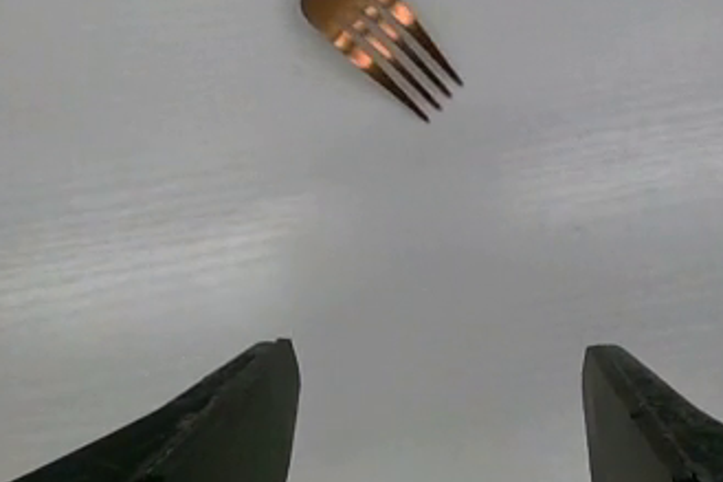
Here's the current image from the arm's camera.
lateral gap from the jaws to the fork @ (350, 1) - Left by 3.4 centimeters
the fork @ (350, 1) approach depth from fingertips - 16.5 centimeters
